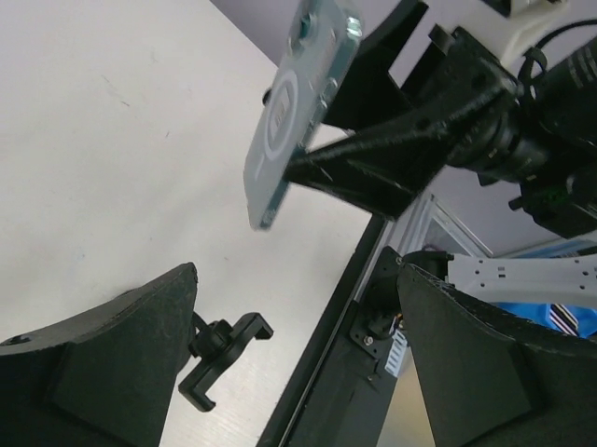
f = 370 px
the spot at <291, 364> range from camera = 0.505 m
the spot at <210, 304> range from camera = 0.474 m
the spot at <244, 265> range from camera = 0.519 m
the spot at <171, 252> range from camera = 0.470 m
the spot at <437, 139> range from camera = 0.194 m
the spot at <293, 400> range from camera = 0.493 m
